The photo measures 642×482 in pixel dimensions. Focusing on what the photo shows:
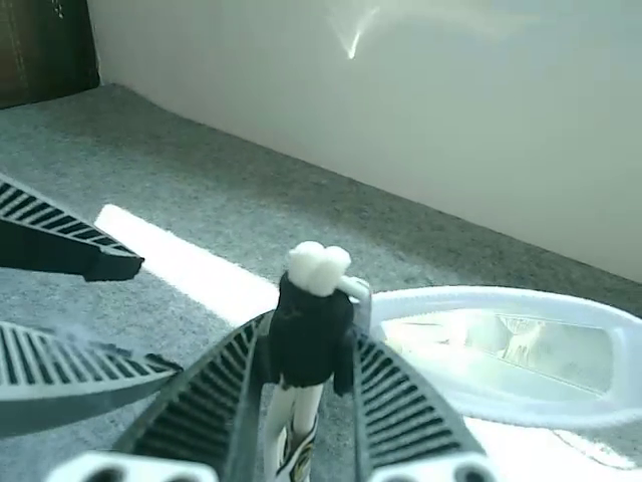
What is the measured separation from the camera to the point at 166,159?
55.0 centimetres

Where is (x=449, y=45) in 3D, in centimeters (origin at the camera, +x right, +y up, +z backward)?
(11.3, 18.8, -43.6)

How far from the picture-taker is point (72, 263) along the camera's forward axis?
15.0 cm

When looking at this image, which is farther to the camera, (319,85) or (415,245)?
(319,85)

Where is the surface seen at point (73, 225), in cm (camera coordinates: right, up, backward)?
(-8.6, 0.5, -15.0)

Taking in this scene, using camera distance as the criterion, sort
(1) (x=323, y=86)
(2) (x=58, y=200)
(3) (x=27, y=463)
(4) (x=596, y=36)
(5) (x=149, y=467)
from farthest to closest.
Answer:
(1) (x=323, y=86) → (2) (x=58, y=200) → (4) (x=596, y=36) → (3) (x=27, y=463) → (5) (x=149, y=467)

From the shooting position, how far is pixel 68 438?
0.820 ft

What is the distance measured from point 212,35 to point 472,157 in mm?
366

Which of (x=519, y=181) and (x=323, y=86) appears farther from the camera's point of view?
(x=323, y=86)

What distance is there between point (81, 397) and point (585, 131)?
1.425 feet

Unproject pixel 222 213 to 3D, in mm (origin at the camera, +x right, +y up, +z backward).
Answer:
(-113, 29, -463)

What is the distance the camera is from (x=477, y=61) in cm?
42.8

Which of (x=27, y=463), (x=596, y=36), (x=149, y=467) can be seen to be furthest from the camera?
(x=596, y=36)

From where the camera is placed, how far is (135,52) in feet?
2.21

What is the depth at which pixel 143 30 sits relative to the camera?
644 millimetres

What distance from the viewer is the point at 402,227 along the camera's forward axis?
486 millimetres

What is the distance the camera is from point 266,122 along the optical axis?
59.5cm

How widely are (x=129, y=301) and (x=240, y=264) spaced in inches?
3.68

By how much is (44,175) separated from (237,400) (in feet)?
1.61

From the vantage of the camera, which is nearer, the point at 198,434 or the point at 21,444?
the point at 198,434

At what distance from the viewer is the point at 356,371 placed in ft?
0.34

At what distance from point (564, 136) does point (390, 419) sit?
1.339ft

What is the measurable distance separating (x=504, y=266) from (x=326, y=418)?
0.836 ft
